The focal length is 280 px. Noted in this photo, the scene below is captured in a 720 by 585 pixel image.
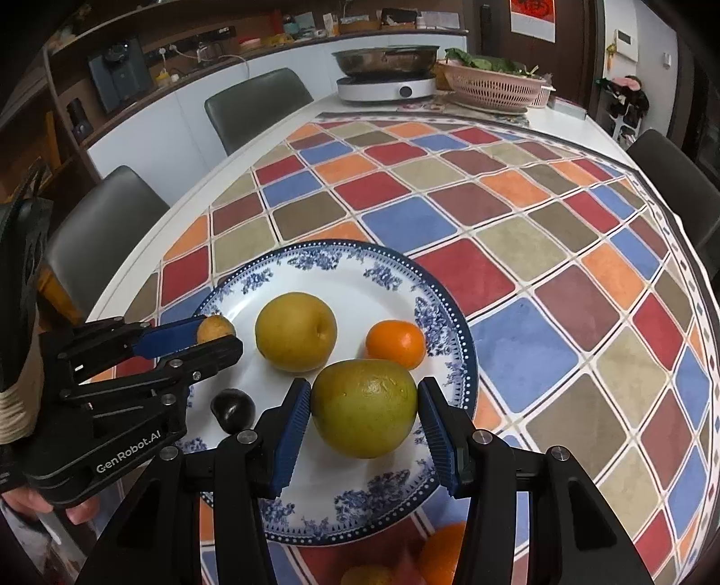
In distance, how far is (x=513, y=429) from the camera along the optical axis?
13.9cm

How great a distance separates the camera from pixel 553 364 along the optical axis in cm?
15.6

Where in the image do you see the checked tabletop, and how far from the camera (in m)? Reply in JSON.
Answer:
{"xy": [518, 216], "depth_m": 0.241}

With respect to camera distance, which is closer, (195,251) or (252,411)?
(252,411)

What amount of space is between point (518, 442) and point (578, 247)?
0.657ft

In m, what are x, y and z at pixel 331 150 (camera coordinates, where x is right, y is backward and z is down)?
(-0.050, -0.377, -0.247)

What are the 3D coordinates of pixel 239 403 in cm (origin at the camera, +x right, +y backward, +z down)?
(-7.4, -14.5, 5.5)

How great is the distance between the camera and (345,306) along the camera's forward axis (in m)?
0.199

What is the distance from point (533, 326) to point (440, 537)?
151 mm

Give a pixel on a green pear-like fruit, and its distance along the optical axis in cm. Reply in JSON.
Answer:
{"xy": [365, 407], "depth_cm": 10.2}

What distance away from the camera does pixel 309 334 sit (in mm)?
151

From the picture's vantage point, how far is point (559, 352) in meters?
0.159

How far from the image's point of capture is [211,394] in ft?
0.562

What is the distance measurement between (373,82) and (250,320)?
0.585 metres

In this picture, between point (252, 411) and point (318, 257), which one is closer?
point (252, 411)

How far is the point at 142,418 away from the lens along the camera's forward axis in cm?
7.0

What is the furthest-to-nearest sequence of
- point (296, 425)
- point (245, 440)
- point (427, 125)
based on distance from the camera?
point (427, 125) → point (296, 425) → point (245, 440)

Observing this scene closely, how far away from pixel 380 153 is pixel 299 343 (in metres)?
0.316

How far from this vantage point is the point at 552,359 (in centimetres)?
15.7
